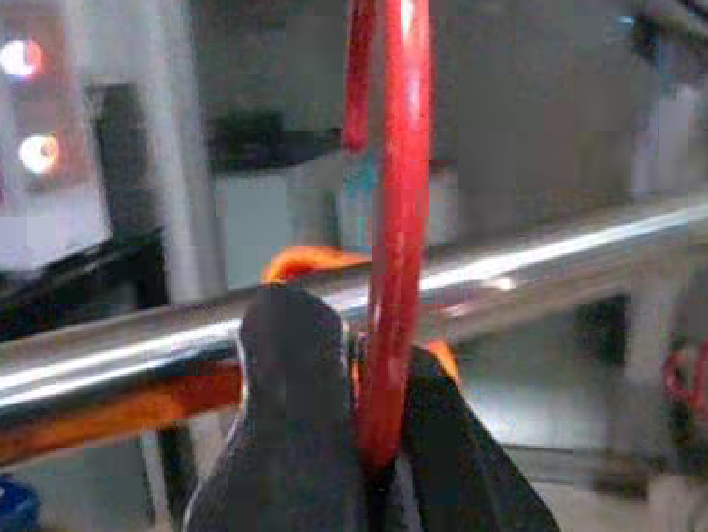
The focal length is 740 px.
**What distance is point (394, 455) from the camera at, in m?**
~0.069 m

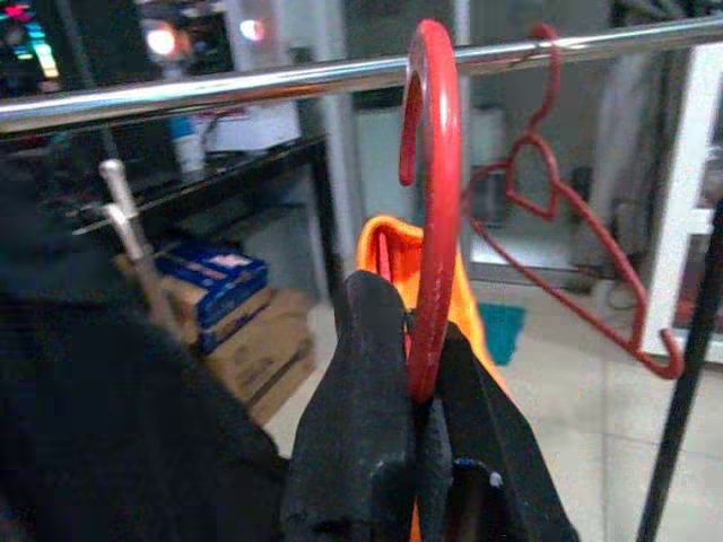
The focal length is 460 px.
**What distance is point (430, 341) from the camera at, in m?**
~0.066 m

